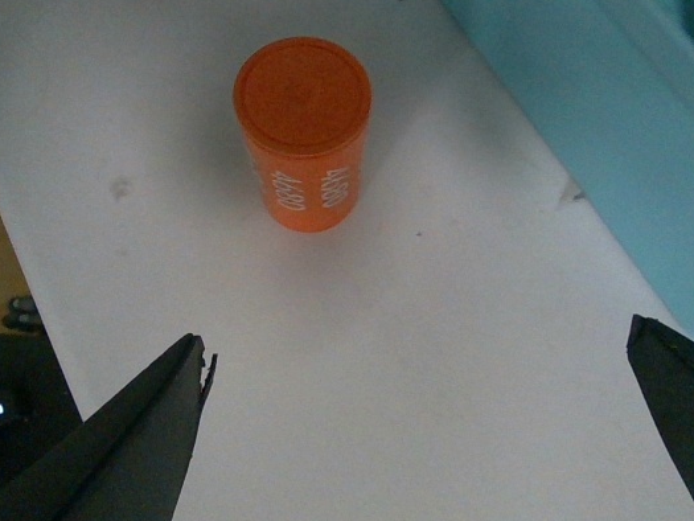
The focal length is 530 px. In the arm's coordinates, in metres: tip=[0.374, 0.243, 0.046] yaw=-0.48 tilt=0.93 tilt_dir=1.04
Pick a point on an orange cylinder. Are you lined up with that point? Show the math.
Orange cylinder: at (302, 94)
Going straight down, the gripper lands at: (348, 395)
Offset right in the picture ≈ -0.022 m
Offset up in the picture ≈ 0.084 m
Picture right, in the arm's axes = (cos(yaw), sin(yaw)) = (cos(-0.48), sin(-0.48)) = (0.887, -0.462)
Picture up, in the arm's axes = (-sin(yaw), cos(yaw)) = (0.462, 0.887)
Move = offset right × picture right + offset up × picture up = -0.022 × (0.887, -0.462) + 0.084 × (0.462, 0.887) = (0.019, 0.085) m
Goal = tip + move = (0.374, 0.243) + (0.019, 0.085) = (0.393, 0.328) m
Length of the move = √(0.019² + 0.085²) = 0.087 m
Lined up (within 0.02 m)? 0.087 ≥ 0.02, so no
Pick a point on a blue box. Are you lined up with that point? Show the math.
Blue box: at (580, 29)
Going straight down, the gripper lands at: (348, 395)
Offset right in the picture ≈ 0.078 m
Offset up in the picture ≈ 0.123 m
Picture right, in the arm's axes = (cos(yaw), sin(yaw)) = (cos(-0.48), sin(-0.48)) = (0.887, -0.462)
Picture up, in the arm's axes = (-sin(yaw), cos(yaw)) = (0.462, 0.887)
Move = offset right × picture right + offset up × picture up = 0.078 × (0.887, -0.462) + 0.123 × (0.462, 0.887) = (0.126, 0.073) m
Goal = tip + move = (0.374, 0.243) + (0.126, 0.073) = (0.500, 0.316) m
Length of the move = √(0.126² + 0.073²) = 0.146 m
Lined up (within 0.02 m)? 0.146 ≥ 0.02, so no
